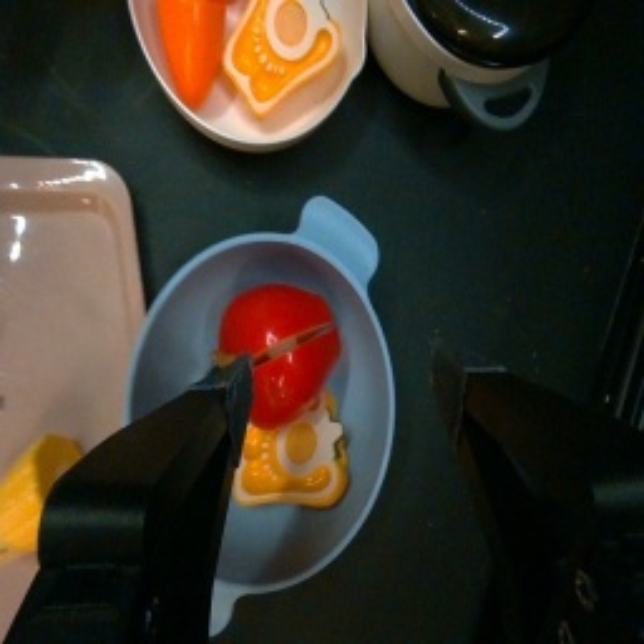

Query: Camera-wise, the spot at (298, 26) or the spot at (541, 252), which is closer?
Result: The closer one is the spot at (298, 26).
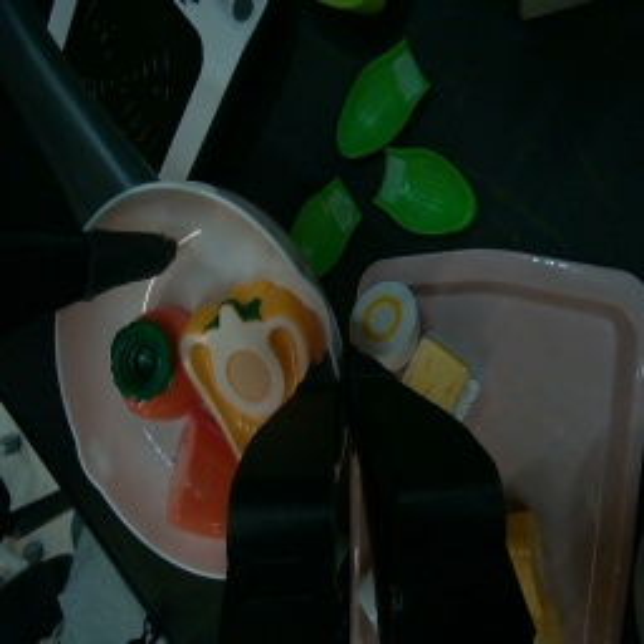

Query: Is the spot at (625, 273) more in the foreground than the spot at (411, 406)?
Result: No.
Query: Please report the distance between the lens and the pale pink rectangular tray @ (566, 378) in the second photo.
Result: I'd say 7.9 inches.
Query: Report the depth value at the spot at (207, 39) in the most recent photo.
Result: Roughly 8.6 inches from the viewpoint.
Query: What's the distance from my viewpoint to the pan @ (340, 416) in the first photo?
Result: It's 9.1 inches away.
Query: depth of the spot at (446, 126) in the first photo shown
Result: The spot at (446, 126) in the first photo shown sits about 9.8 inches away.
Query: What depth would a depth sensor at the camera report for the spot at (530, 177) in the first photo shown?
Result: The spot at (530, 177) in the first photo shown sits about 10.2 inches away.
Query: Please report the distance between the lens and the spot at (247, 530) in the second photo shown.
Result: Estimated at 2.8 inches.
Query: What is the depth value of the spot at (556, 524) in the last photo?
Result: Maybe 8.2 inches.
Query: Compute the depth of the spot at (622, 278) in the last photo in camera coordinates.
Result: About 7.3 inches from the camera.
